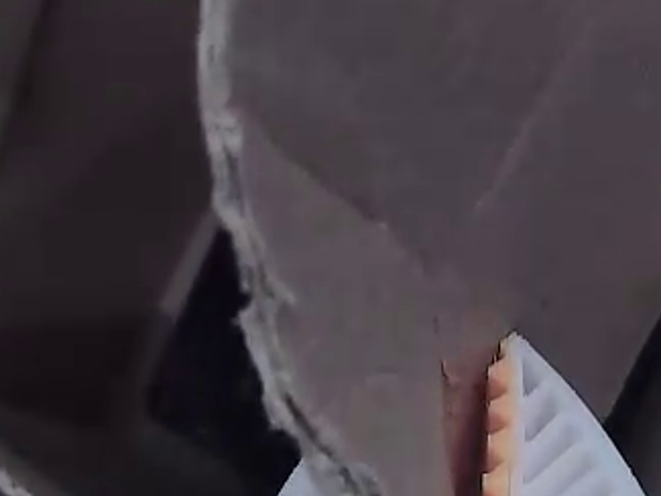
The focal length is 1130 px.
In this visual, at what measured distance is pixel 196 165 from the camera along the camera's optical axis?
28.2 centimetres

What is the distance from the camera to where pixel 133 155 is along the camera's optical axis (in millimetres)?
264

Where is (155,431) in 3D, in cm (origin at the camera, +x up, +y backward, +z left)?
(-4.7, -27.8, 4.5)

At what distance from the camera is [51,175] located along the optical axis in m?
0.247

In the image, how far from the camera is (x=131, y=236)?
272 millimetres

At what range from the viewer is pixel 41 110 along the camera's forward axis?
0.238 metres

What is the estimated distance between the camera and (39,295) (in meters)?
0.255

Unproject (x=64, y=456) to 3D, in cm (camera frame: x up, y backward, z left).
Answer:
(-4.4, -22.7, 5.7)

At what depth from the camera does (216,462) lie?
26.1 centimetres

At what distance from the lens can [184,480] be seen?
25.9 centimetres

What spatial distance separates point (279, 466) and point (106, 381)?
54 mm

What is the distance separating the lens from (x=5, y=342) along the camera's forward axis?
0.250 m

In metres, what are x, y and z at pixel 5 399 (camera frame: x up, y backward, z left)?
(-0.036, -0.252, 0.078)

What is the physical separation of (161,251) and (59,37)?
0.068m
